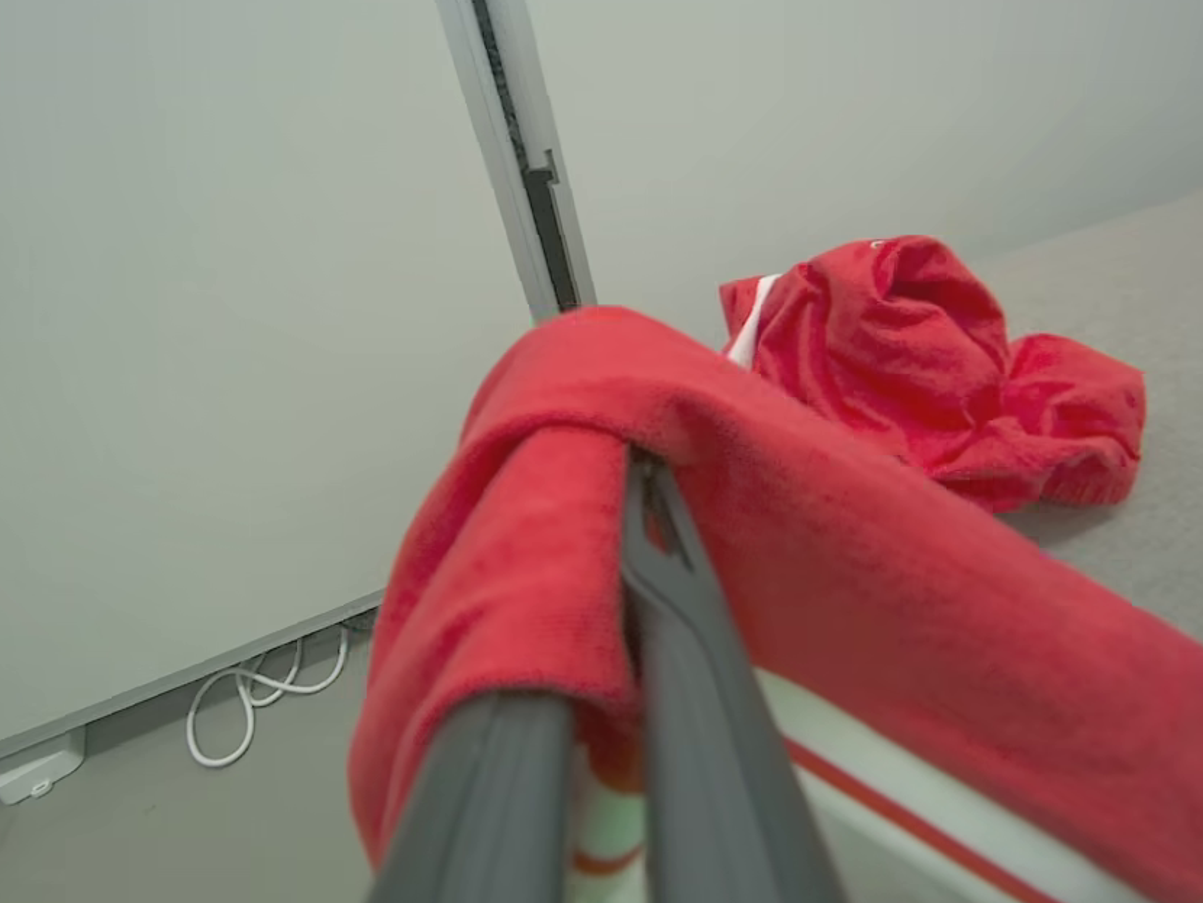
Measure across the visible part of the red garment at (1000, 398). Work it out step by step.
Real size ≈ 16.1 cm
Endpoints: (787, 274), (1134, 476)
Size in the image = √((1134 − 787)² + (476 − 274)²) = 402 px
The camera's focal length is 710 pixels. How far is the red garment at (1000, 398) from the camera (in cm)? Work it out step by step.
Distance = focal length × real size ÷ size in the image = 710 × 16.1 ÷ 402 = 28.4 cm
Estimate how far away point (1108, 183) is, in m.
0.951
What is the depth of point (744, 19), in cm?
71.1
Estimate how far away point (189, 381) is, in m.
0.685
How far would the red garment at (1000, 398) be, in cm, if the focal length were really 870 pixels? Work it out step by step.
Distance = focal length × real size ÷ size in the image = 870 × 16.1 ÷ 402 = 34.8 cm
